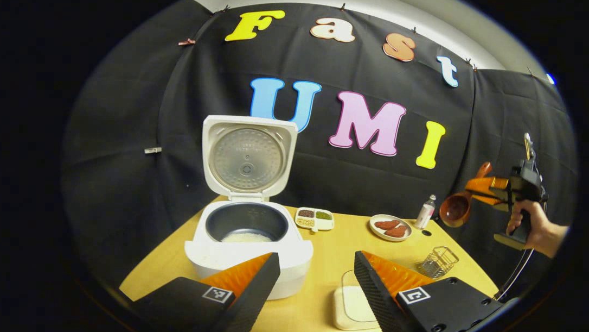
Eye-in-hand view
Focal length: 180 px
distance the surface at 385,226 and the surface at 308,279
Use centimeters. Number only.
45.8
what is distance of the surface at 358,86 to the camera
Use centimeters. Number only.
70.9
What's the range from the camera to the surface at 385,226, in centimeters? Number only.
63.7
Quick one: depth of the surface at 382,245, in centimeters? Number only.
51.9
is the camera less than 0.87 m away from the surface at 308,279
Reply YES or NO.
YES
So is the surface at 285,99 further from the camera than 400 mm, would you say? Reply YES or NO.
YES
